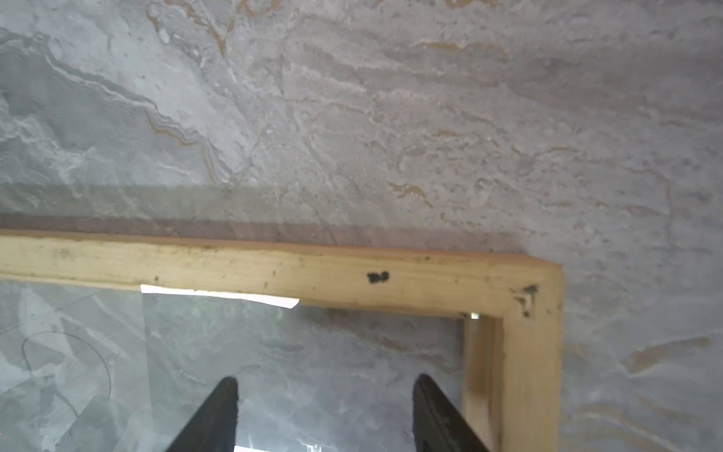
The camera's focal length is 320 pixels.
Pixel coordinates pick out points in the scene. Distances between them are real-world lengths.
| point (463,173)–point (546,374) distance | 5.9 centimeters |
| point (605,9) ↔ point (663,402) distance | 11.5 centimeters |
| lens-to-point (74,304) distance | 12.5 centimeters |
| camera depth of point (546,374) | 9.1 centimeters |
